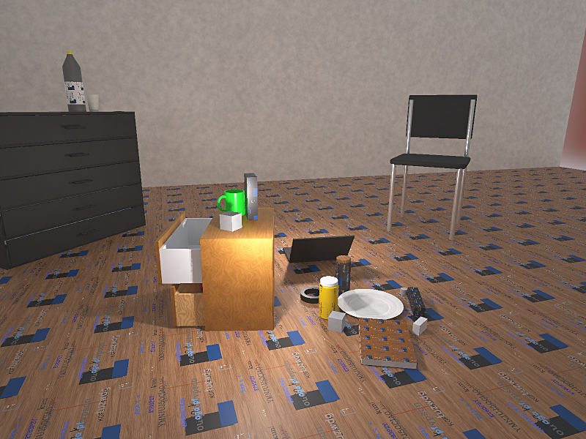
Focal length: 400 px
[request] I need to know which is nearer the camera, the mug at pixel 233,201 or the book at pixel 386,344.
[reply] The book, it seems.
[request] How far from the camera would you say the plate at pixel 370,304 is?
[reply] Depth: 1.60 m.
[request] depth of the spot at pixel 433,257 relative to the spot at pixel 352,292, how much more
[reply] The spot at pixel 433,257 is farther by 0.44 m.
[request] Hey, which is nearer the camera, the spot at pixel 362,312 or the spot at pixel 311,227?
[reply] The spot at pixel 362,312 is the nearer one.
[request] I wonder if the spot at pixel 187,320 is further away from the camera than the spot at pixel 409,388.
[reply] Yes
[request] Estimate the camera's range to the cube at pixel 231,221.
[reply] Roughly 1.38 m.
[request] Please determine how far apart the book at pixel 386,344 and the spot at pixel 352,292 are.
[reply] I'd say 0.40 m.
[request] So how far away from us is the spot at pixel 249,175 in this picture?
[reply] It's roughly 1.53 m from the lens.
